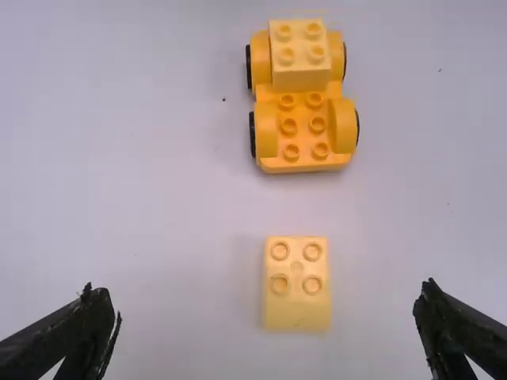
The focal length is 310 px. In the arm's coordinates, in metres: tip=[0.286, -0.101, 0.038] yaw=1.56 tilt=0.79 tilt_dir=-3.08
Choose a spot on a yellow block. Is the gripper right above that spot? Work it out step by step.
Yellow block: pixel (297, 305)
Where the gripper would land: (270, 303)
Gap right in the image ≈ 0.012 m
Gap up in the image ≈ -0.001 m
Image right, in the arm's axes = (cos(yaw), sin(yaw)) = (cos(1.56), sin(1.56)) = (0.011, 1.000)
Image up, in the arm's axes = (-sin(yaw), cos(yaw)) = (-1.000, 0.011)
Move = gap right × image right + gap up × image up = 0.012 × (0.011, 1.000) + (-0.001) × (-1.000, 0.011) = (0.001, 0.012) m
Goal = tip + move = (0.286, -0.101) + (0.001, 0.012) = (0.287, -0.089) m
Distance to move = √(0.001² + 0.012²) = 0.012 m
Lined up (within 0.02 m)? 0.012 < 0.02, so yes
